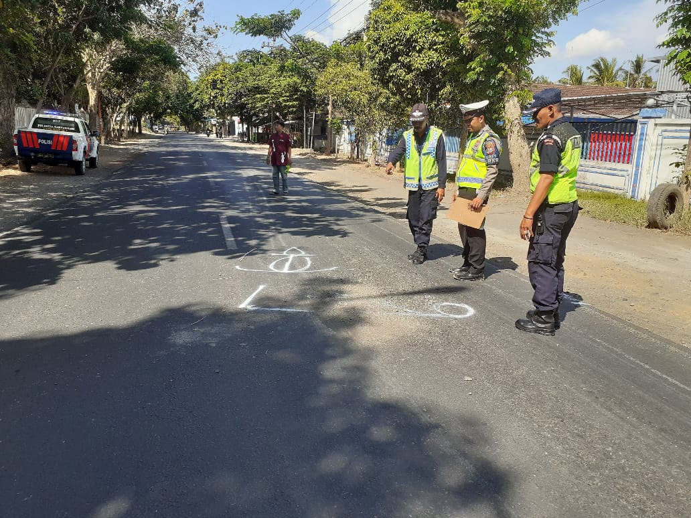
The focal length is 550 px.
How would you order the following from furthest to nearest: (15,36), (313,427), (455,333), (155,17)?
1. (155,17)
2. (15,36)
3. (455,333)
4. (313,427)

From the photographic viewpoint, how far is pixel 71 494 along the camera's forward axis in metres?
2.54

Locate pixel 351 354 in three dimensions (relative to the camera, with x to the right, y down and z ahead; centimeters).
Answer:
(4, 72, 417)

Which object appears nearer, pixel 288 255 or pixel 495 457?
pixel 495 457

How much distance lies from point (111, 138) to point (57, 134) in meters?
31.1

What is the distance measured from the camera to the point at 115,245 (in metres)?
7.69

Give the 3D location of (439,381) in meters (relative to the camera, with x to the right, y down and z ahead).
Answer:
(0.64, 0.84, 3.77)

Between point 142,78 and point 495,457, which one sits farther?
point 142,78

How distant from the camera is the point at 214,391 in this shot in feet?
11.5

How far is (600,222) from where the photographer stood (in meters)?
11.4

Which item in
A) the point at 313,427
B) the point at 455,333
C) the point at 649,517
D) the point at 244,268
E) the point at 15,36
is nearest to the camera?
the point at 649,517

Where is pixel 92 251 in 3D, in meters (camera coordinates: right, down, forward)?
(-3.36, -0.10, 7.30)

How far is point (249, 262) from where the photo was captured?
6922 mm

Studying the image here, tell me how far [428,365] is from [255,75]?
52337 mm

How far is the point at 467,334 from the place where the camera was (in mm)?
4668

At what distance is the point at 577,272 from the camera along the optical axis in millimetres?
7234

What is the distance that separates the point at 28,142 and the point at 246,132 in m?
58.0

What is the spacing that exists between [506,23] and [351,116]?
13771mm

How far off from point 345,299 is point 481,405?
2307 millimetres

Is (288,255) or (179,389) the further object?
(288,255)

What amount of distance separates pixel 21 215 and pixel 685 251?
37.4 ft

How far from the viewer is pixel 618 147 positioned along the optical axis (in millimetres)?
14312

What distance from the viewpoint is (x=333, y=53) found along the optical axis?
36.5 meters
